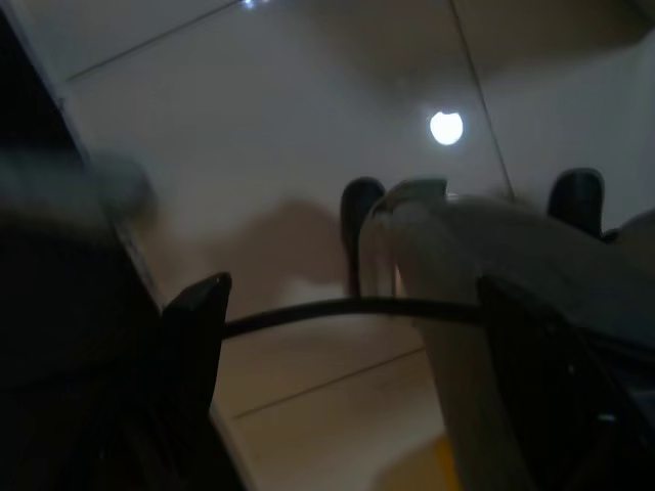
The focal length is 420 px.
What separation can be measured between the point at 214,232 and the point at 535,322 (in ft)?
1.810

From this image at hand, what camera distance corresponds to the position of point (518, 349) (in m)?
0.089

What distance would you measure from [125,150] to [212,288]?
1.827 ft

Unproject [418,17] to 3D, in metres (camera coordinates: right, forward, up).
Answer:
(0.122, 0.555, 0.301)

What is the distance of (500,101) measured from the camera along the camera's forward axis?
574 mm

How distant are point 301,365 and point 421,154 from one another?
0.362 meters

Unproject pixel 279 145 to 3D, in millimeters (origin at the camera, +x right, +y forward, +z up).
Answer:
(-68, 577, 131)

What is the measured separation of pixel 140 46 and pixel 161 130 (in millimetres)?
114

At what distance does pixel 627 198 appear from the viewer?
587 mm

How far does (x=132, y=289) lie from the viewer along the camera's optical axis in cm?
59.6

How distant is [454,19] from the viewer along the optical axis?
0.559 m

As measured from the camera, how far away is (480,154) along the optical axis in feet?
1.915

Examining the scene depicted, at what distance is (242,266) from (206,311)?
1.699ft

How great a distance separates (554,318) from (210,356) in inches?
2.97

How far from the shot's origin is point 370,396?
645 millimetres

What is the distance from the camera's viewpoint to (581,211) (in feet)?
1.826

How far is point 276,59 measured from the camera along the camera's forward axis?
56.4cm

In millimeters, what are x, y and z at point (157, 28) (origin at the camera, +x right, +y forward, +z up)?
(-233, 554, 286)
